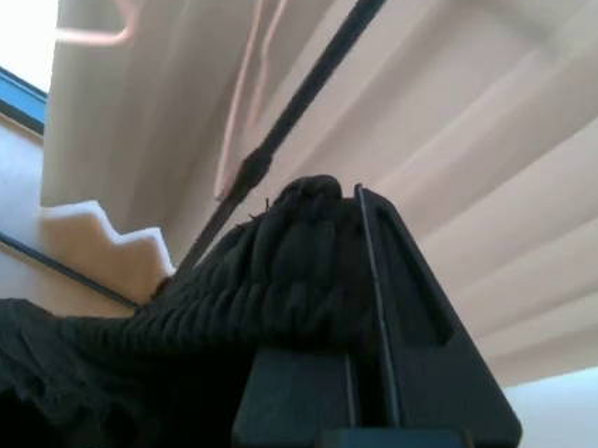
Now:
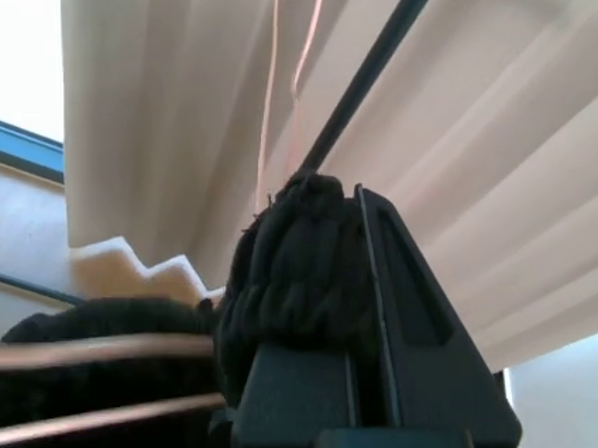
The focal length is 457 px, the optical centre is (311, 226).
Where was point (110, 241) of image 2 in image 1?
[84, 204]
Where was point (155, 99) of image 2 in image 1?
[146, 64]
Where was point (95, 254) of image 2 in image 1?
[66, 215]
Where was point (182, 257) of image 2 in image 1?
[155, 229]
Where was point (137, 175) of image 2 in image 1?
[119, 139]
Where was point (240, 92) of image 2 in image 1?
[230, 70]
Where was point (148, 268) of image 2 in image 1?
[120, 235]
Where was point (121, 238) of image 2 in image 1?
[95, 203]
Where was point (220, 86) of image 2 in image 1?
[211, 61]
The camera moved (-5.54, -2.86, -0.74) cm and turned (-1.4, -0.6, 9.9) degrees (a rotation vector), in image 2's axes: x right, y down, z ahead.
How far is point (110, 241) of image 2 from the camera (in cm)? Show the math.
Same point in image 1: (84, 204)
Lens distortion: small
Without the rotation = (84, 204) rotated by (1.4, 0.6, -9.9) degrees = (88, 232)
Shift in x = 88 - 110 = -22 px
Pixels from centre = 88 - 311 = -223 px
Depth = (focal length * move right - pixels from centre * move ahead) / shift = (457 * (-5.54) - (-223) * (-0.74)) / (-22) = (-2531.78 - 165.02) / (-22) = -2696.8 / (-22) = 122.6 cm
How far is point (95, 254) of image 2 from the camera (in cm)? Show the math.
Same point in image 1: (66, 215)
Lens distortion: small
Without the rotation = (66, 215) rotated by (1.4, 0.6, -9.9) degrees = (73, 246)
Shift in x = 73 - 95 = -22 px
Pixels from centre = 73 - 311 = -238 px
Depth = (focal length * move right - pixels from centre * move ahead) / shift = (457 * (-5.54) - (-238) * (-0.74)) / (-22) = (-2531.78 - 176.12) / (-22) = -2707.9 / (-22) = 123.1 cm
